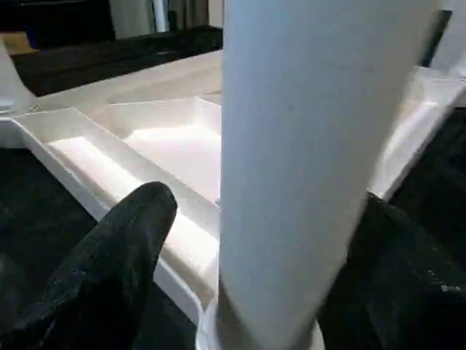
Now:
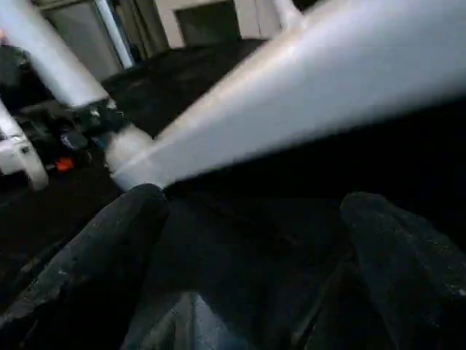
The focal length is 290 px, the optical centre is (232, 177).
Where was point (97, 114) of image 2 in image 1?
moved
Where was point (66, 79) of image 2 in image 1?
moved
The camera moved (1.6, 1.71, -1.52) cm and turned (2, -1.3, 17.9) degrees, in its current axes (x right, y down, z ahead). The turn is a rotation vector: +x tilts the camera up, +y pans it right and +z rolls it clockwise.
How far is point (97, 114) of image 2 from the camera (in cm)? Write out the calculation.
Same point in image 1: it moved, so can't triangulate
Depth ≈ 23.1 cm
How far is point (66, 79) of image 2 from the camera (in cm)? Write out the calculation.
Same point in image 1: it moved, so can't triangulate
Depth ≈ 22.3 cm
